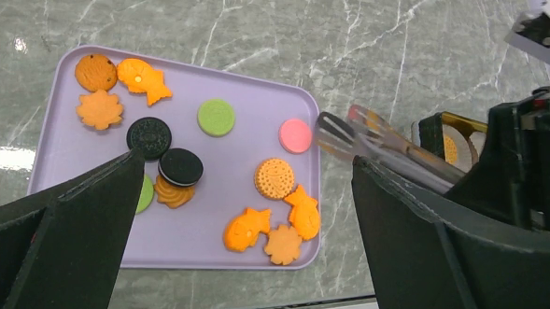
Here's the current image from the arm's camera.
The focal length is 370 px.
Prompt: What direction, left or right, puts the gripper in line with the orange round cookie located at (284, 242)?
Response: Looks like right.

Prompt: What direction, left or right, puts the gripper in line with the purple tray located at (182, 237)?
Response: Looks like left.

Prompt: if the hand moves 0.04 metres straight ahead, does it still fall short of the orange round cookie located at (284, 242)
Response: yes

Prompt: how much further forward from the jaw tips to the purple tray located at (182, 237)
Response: Roughly 6.2 centimetres ahead of the tips.

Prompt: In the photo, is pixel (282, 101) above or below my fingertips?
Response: In the photo, pixel (282, 101) is above the fingertips.

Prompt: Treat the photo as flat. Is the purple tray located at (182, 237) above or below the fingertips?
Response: The purple tray located at (182, 237) appears below the fingertips in the photo.

